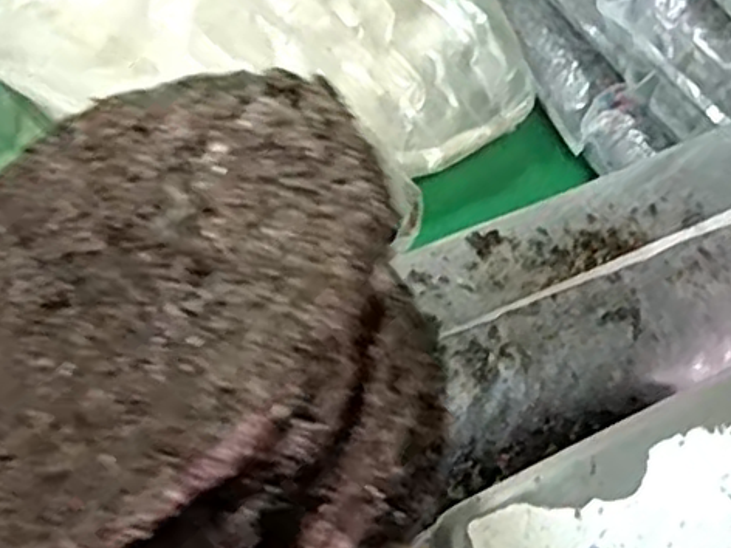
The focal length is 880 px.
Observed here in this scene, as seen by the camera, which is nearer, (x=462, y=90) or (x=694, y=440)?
(x=694, y=440)

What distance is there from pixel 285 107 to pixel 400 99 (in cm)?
128.9

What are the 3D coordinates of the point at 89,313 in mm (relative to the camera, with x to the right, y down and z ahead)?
(-85, 12, 276)

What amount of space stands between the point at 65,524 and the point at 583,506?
0.726ft

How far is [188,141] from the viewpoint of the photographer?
319mm

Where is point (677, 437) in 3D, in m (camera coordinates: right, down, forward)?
(0.138, 0.072, 0.378)

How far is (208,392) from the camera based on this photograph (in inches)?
8.84

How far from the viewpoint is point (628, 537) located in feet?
1.16

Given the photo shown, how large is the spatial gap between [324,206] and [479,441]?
0.29 m

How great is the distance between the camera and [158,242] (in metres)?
0.28

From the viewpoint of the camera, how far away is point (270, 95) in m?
0.32

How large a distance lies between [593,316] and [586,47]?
1.22 metres

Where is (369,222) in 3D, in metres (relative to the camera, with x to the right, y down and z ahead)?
(0.001, -0.015, 0.249)

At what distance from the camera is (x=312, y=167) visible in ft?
0.92

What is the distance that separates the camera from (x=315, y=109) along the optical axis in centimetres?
30.2

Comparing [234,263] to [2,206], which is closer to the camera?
[234,263]

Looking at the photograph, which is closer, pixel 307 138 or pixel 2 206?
pixel 307 138

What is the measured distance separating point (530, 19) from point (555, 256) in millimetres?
1304

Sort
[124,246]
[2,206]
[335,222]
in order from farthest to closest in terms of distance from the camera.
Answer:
1. [2,206]
2. [124,246]
3. [335,222]

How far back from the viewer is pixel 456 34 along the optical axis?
1.67 m

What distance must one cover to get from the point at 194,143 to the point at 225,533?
14.9 cm

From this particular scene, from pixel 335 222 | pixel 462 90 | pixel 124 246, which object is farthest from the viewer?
pixel 462 90

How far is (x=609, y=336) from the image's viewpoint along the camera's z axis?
1.791ft
